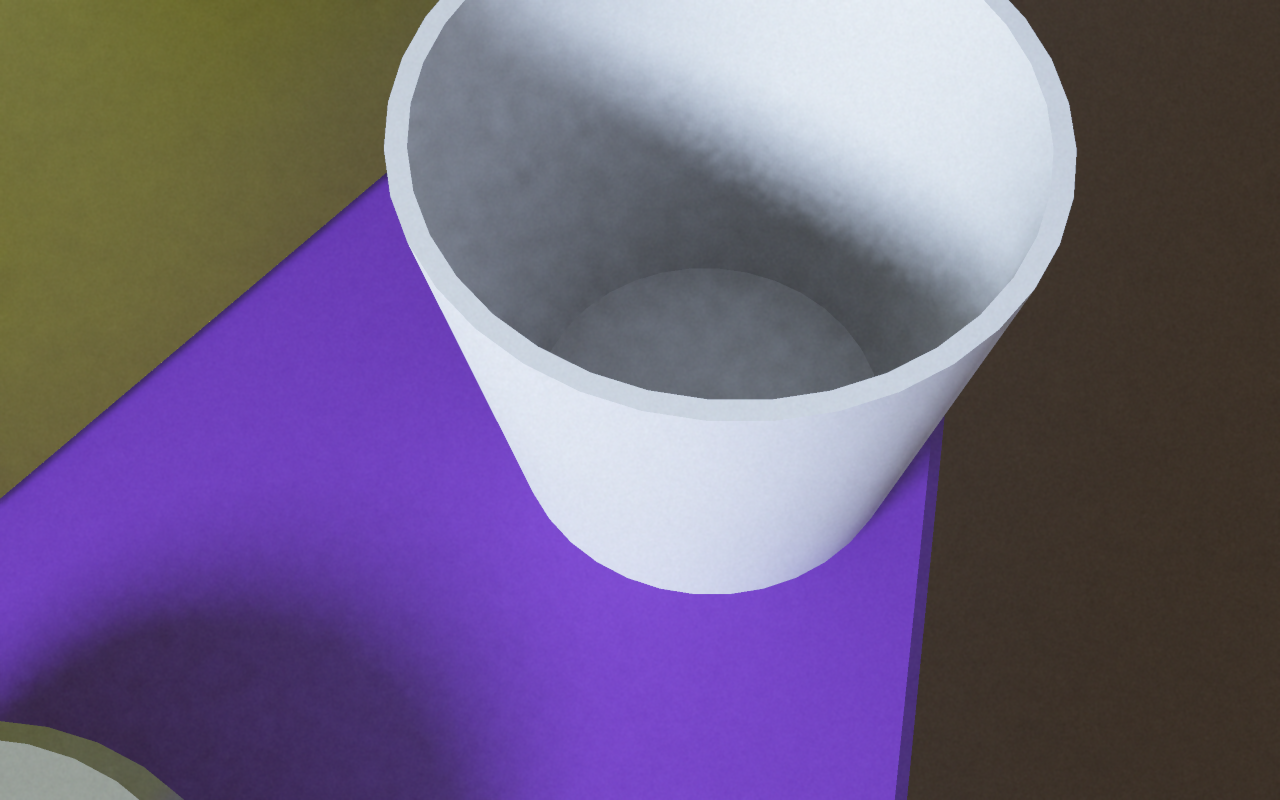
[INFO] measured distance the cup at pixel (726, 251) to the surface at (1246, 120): 133.4 cm
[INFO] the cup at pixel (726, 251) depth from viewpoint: 31.4 cm
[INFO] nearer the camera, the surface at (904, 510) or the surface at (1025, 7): The surface at (904, 510)
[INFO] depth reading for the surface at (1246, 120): 153.4 cm
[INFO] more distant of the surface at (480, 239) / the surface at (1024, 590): The surface at (1024, 590)
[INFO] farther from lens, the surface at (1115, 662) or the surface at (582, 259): The surface at (1115, 662)
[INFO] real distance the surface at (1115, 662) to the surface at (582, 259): 105.1 cm
